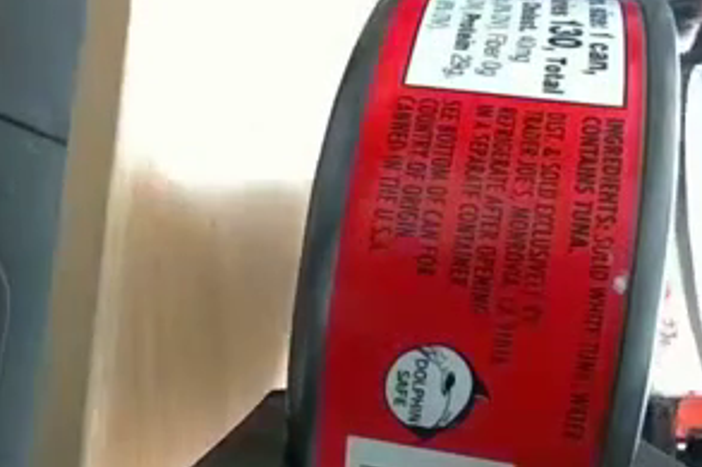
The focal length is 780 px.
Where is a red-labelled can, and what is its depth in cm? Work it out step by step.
Position in the image: (480, 293)
Edges: (303, 269), (654, 319)
Size in pixels = sqrt((654 - 303)^2 + (319 - 269)^2) = 355 px
Actual size ≈ 3.4 cm
Distance = focal length * actual size / size in pixels = 780 * 3.4 / 355 = 7.5 cm
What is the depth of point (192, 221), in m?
0.13
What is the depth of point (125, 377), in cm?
11.4
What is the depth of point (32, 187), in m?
0.27
